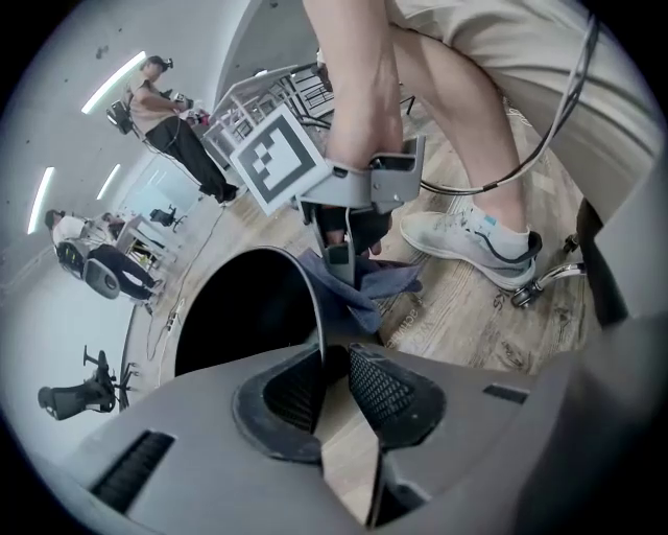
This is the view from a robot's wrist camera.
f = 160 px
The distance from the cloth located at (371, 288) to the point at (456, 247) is 22.5 centimeters.
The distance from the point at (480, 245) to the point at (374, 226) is 19.3 centimeters.
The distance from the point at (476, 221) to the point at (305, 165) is 27.7 centimeters.
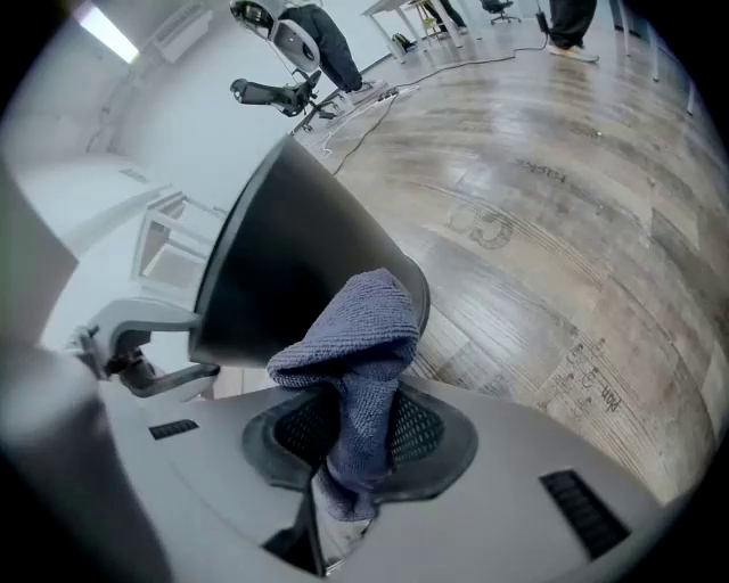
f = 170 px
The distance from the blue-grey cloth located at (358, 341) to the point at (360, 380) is 3.0 centimeters.
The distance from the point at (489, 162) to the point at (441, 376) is 40.4 centimeters.
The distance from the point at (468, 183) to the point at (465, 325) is 26.3 centimeters.
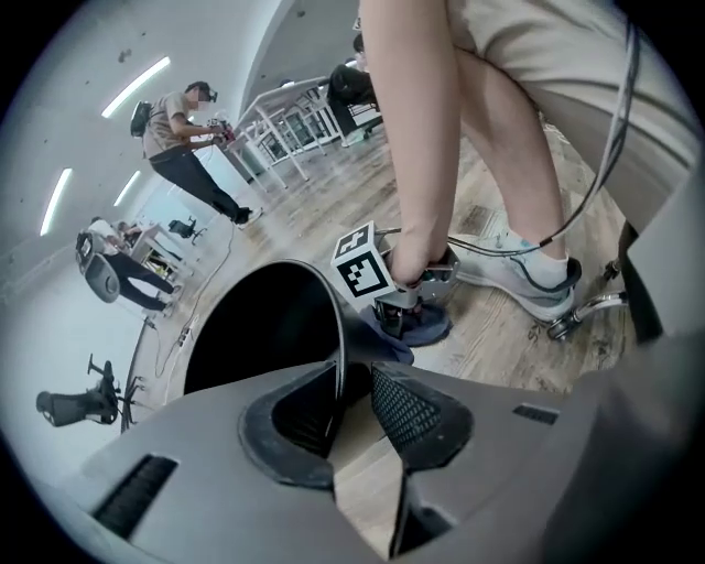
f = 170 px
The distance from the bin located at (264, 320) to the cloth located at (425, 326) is 27.1 centimeters.
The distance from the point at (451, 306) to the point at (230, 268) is 118.0 centimeters.
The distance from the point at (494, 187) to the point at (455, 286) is 43.7 centimeters.
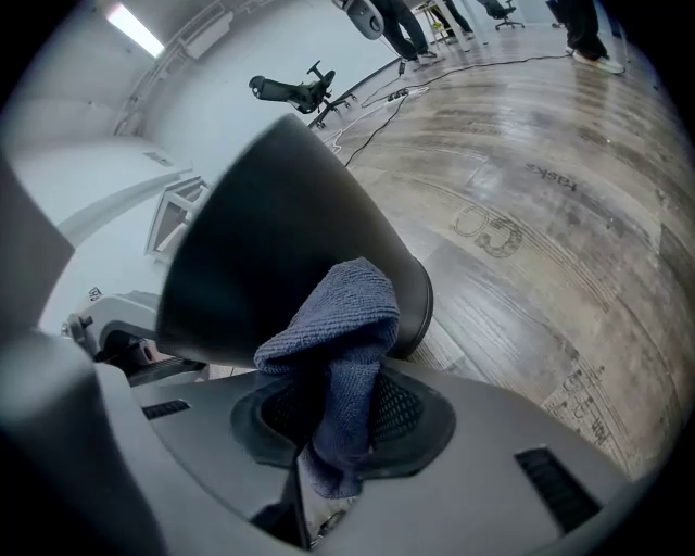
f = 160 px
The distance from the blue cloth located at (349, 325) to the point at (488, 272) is 22.4 centimeters.
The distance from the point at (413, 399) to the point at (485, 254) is 23.2 centimeters.
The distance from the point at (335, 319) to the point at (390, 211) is 33.6 centimeters.
